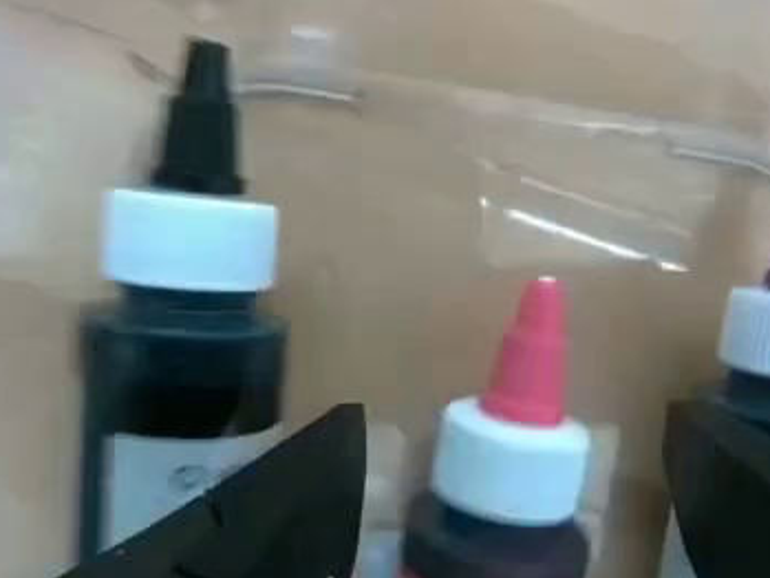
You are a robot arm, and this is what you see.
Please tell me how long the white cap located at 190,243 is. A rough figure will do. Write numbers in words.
three centimetres
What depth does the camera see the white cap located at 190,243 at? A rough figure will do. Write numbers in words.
eleven centimetres
